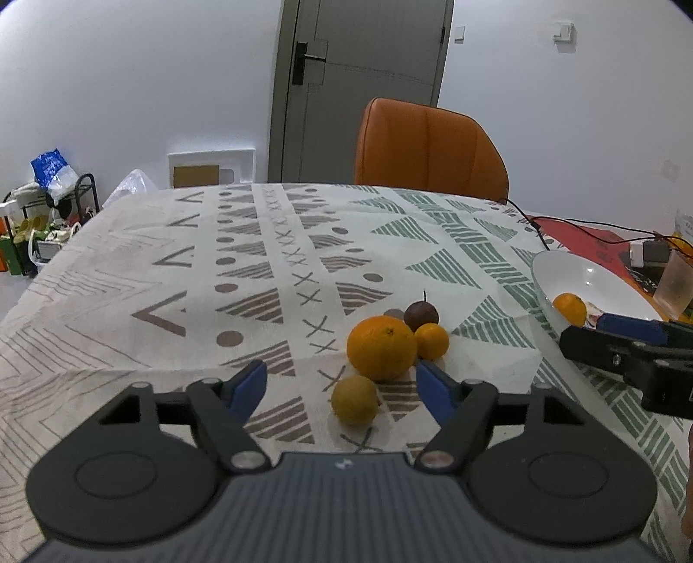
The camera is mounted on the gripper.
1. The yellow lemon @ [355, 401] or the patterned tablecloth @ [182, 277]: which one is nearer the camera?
the yellow lemon
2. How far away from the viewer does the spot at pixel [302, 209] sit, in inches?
15.5 inches
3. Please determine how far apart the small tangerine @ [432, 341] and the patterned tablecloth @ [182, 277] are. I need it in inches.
8.1 inches
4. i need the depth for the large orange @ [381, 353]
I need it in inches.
7.1 inches
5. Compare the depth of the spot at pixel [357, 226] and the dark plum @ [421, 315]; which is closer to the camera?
the dark plum @ [421, 315]
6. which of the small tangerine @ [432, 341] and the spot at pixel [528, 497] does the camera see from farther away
the small tangerine @ [432, 341]
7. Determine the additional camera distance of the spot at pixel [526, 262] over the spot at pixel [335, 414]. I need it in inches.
7.7 inches
